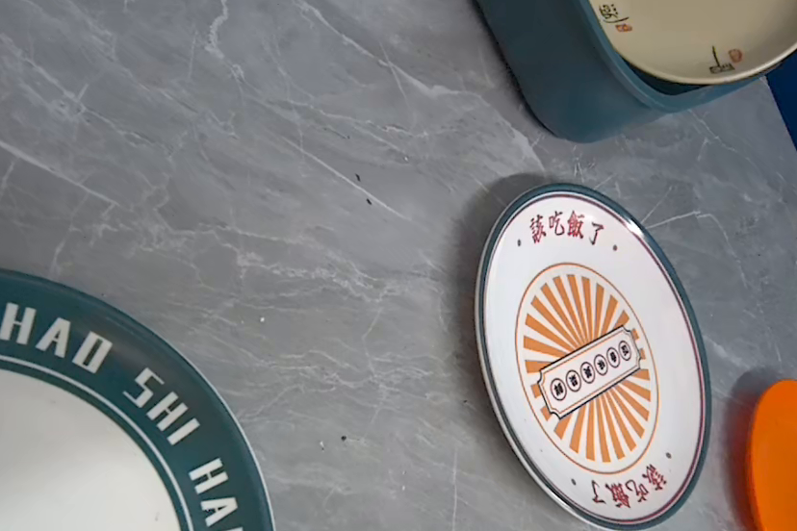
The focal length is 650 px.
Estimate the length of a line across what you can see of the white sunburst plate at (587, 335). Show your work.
Actual span ≈ 17.9 cm
Opposite edges: (542, 186), (642, 527)
Apparent span = √((642 - 542)² + (527 - 186)²) = 355 px
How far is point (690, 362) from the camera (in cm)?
40.5
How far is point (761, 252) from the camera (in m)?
0.526
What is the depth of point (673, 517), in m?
0.381
